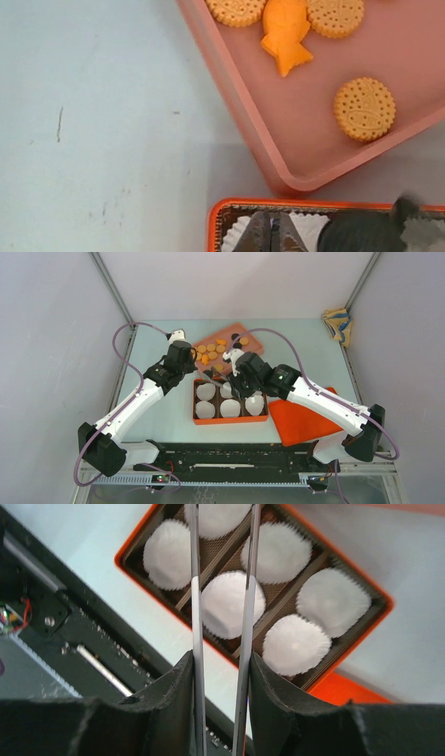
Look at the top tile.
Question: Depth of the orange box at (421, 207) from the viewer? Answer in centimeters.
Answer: About 30.8 cm.

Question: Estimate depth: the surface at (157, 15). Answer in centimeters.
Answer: Roughly 37.2 cm.

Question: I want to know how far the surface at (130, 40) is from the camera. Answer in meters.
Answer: 0.367 m from the camera.

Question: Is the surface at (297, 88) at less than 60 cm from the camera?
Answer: yes

